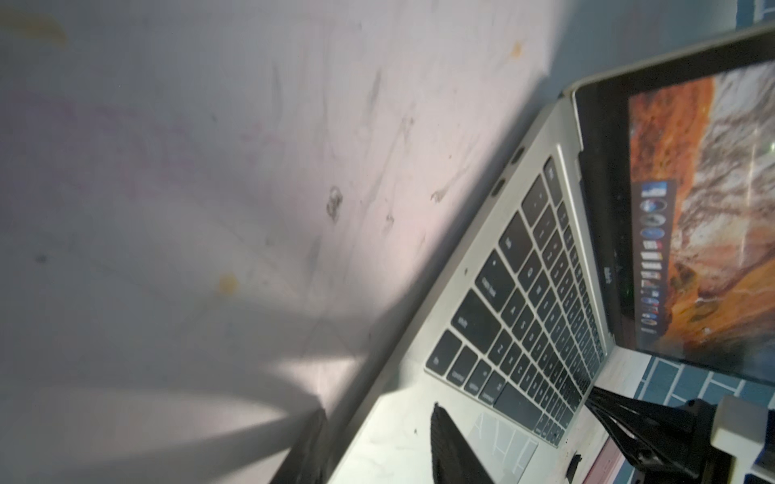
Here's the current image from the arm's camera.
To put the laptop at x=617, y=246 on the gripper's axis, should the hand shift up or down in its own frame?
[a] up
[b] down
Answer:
a
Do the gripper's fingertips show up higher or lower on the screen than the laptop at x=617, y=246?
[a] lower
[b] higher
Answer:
a
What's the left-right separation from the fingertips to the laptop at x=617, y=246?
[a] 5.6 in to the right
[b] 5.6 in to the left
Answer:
a
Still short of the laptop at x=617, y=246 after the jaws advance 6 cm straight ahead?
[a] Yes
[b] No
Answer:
a
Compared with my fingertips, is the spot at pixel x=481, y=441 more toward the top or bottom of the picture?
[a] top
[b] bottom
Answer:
b
